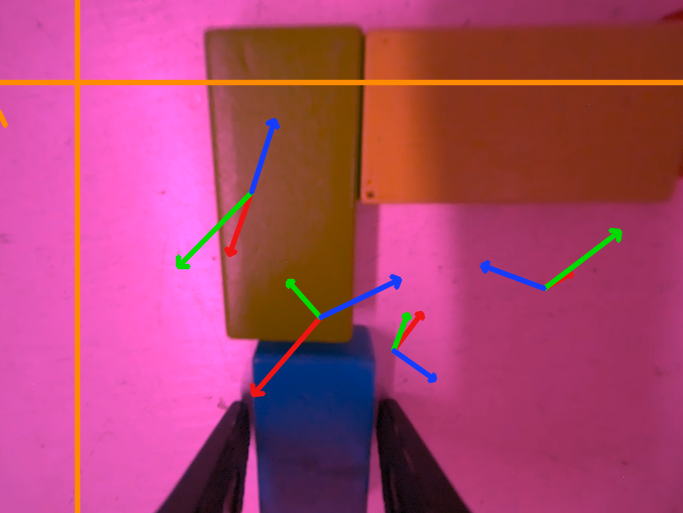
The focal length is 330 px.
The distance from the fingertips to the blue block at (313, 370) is 1 inch.
